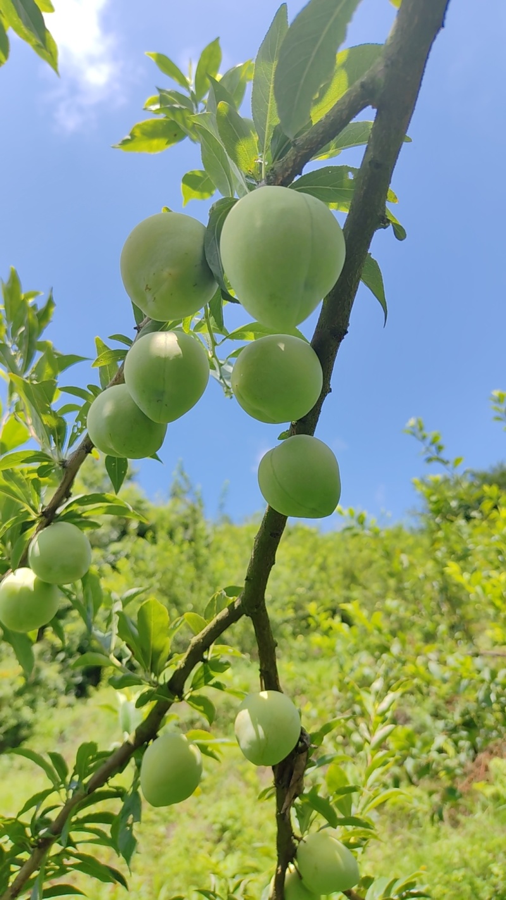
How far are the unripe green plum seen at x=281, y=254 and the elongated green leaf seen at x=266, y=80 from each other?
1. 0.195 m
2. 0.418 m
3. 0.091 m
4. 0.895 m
3
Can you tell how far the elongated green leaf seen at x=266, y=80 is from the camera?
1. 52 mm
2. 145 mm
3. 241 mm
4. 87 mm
3
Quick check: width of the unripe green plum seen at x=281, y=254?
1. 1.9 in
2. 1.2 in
1
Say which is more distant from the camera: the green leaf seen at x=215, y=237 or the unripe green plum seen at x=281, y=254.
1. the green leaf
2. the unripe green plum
1
